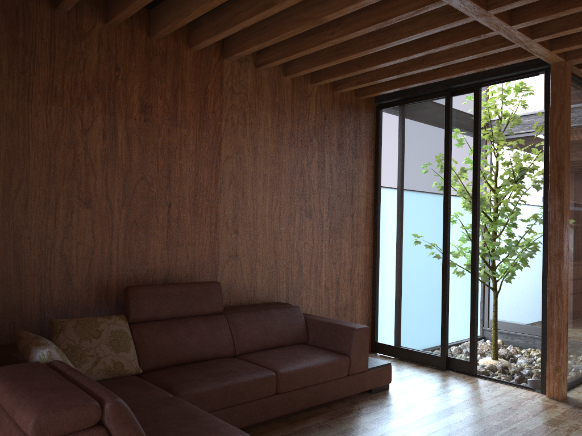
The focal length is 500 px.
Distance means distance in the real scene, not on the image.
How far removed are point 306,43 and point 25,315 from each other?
2344 millimetres

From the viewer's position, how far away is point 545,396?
3.46 m

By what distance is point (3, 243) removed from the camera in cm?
262

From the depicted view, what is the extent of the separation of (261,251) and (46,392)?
7.36 feet

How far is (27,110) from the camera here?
8.85 ft

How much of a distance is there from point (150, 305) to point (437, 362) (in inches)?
94.9

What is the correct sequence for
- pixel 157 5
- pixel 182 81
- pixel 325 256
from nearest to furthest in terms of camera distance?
1. pixel 157 5
2. pixel 182 81
3. pixel 325 256

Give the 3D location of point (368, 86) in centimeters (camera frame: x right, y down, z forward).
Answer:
(60, -117, 438)

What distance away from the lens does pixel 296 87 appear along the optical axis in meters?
4.00

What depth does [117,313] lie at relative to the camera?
3.03m

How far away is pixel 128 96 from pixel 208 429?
204cm

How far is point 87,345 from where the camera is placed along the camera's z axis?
2.55m

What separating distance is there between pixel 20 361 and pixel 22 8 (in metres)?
1.83

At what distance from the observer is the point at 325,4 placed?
280cm

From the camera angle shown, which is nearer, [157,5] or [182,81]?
[157,5]

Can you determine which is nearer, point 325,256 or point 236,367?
point 236,367

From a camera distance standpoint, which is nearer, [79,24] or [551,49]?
[79,24]

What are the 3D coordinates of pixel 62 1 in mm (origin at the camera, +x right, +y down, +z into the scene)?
(-1263, -1173, 2690)

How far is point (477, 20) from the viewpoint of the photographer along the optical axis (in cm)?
280

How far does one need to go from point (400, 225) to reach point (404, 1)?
2.11 m

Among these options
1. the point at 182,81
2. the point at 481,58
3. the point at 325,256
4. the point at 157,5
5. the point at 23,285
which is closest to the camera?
the point at 23,285

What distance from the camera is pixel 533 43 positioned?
3116mm

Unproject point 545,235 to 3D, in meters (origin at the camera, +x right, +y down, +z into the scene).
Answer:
(1.73, 0.11, 3.54)
